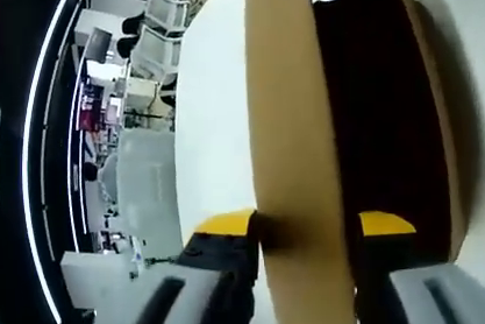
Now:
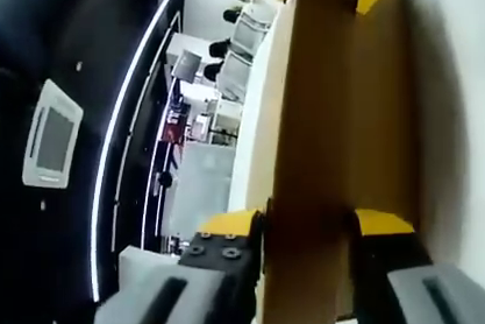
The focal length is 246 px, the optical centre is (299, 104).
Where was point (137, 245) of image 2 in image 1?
[72, 248]
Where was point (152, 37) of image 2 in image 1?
[62, 17]
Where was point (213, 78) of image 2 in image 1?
[127, 57]
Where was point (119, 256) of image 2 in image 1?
[61, 265]
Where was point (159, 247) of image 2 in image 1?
[91, 246]
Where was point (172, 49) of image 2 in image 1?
[81, 27]
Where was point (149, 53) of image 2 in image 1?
[58, 33]
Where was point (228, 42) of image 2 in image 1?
[142, 17]
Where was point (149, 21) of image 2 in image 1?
out of view
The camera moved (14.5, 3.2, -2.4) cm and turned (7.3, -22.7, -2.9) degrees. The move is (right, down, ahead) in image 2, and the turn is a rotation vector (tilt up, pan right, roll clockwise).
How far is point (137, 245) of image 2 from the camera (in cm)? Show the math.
In image 1: (72, 248)
Lens distortion: too large to triangulate
Estimated depth ≈ 389.5 cm
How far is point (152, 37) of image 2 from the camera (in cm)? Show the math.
In image 1: (62, 17)
Lens distortion: too large to triangulate
Estimated depth ≈ 398.8 cm
